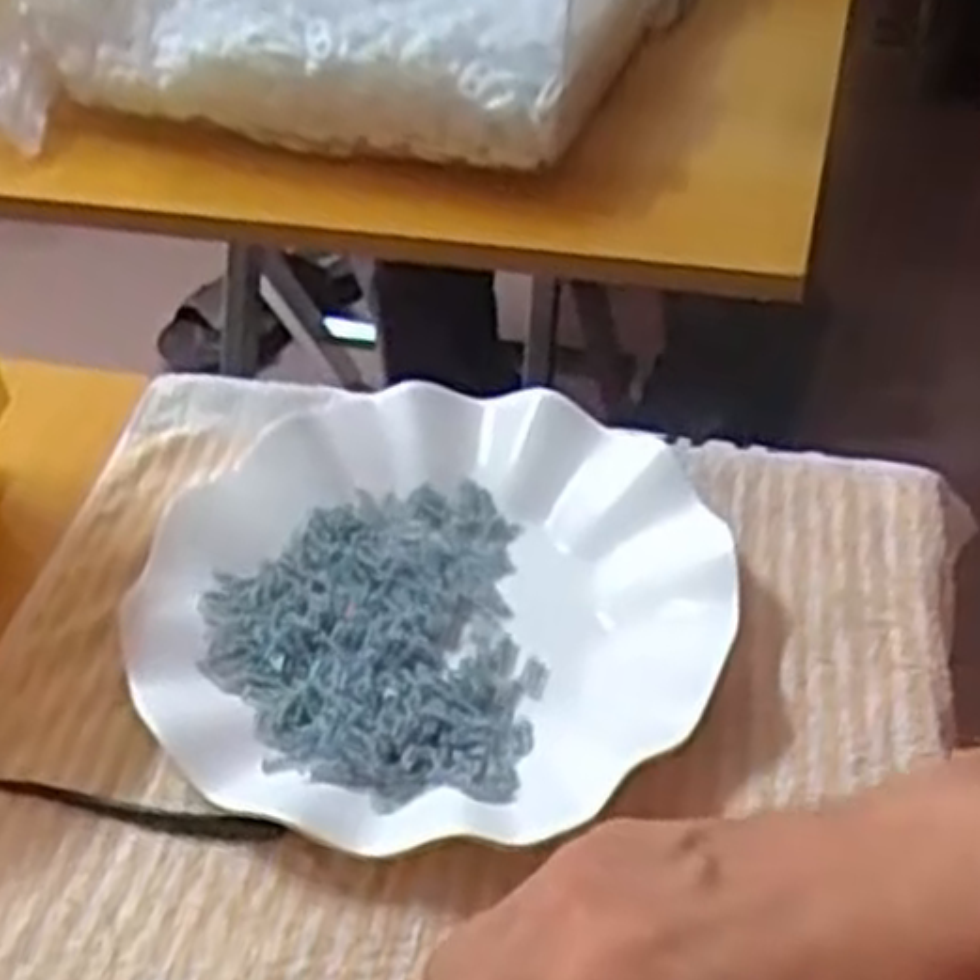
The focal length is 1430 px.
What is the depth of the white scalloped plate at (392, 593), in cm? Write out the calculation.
Opposite edges: (120, 622), (740, 622)
True size ≈ 19.7 cm
Size in the image = 740 − 120 = 620 px
Distance from the camera = focal length × true size / size in the image = 1430 × 19.7 / 620 = 45.4 cm
